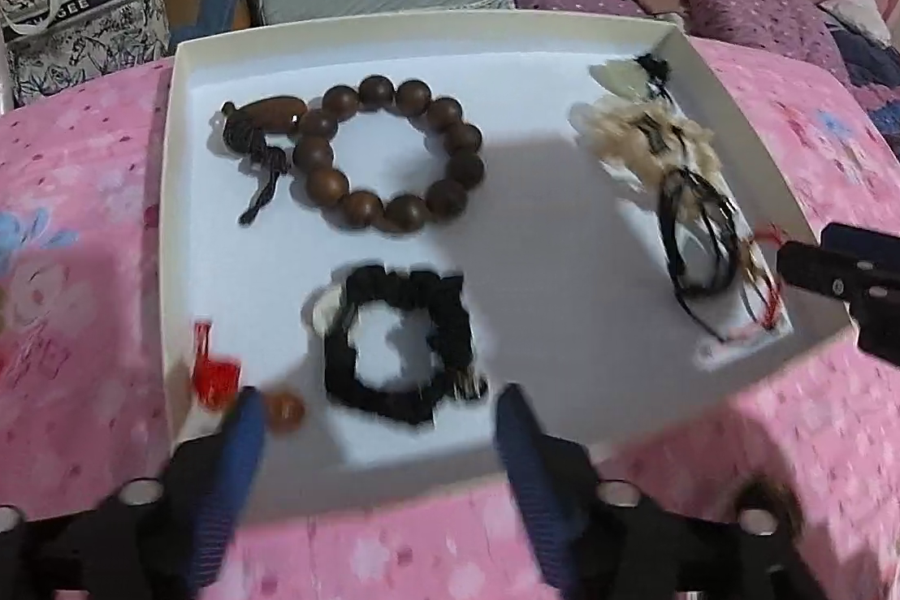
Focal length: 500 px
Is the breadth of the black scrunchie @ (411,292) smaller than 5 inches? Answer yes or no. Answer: yes
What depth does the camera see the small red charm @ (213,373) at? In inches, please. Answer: 7.3 inches
